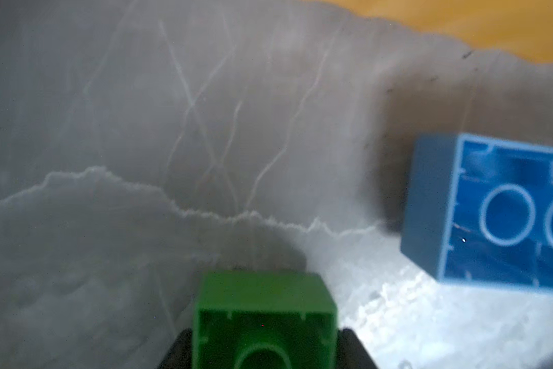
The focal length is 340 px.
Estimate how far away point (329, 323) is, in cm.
7.7
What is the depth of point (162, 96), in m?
0.09
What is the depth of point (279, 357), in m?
0.08
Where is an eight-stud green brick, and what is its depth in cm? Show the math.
Pixel: (264, 316)
Opposite edges: (192, 363), (332, 368)
Span in pixels = sqrt((332 - 192)^2 + (368 - 363)^2) = 140 px
Actual span ≈ 3.1 cm
Depth = focal length * actual span / span in pixels = 340 * 3.1 / 140 = 7.5 cm
